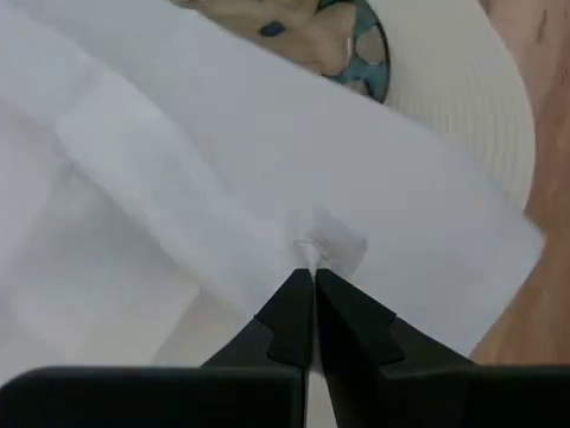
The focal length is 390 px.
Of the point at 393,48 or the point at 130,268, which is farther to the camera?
the point at 393,48

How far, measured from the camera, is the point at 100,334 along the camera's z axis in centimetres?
20.4

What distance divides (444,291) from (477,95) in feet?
0.470

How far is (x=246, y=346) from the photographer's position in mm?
62

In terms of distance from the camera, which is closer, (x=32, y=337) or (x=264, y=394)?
(x=264, y=394)

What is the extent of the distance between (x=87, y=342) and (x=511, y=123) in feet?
0.924

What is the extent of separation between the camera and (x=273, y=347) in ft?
0.202

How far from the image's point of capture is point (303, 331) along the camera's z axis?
0.068m

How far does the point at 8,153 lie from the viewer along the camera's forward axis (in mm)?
262

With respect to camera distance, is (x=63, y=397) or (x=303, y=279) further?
(x=303, y=279)

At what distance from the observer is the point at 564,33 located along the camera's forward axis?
27.4 cm

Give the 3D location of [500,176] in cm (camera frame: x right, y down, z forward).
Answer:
(12.7, -2.2, 22.9)

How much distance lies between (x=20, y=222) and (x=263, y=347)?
241mm

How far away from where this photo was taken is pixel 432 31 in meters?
0.279

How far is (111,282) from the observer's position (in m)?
0.214

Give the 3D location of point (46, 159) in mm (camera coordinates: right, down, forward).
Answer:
(-158, -36, 250)

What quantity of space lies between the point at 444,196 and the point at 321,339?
0.140 meters
